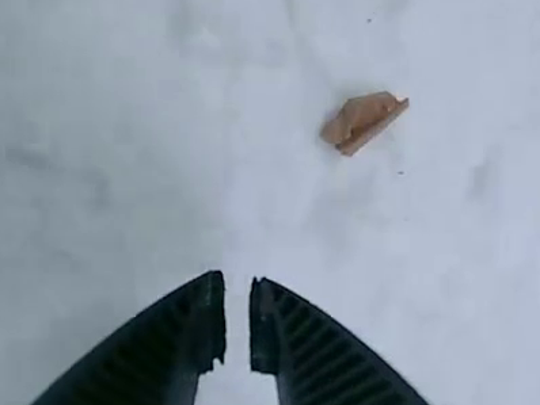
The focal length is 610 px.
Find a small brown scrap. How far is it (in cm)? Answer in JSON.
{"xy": [364, 123], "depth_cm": 17.2}
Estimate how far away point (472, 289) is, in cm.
17.6
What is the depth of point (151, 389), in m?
0.10
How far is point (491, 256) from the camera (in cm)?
17.7
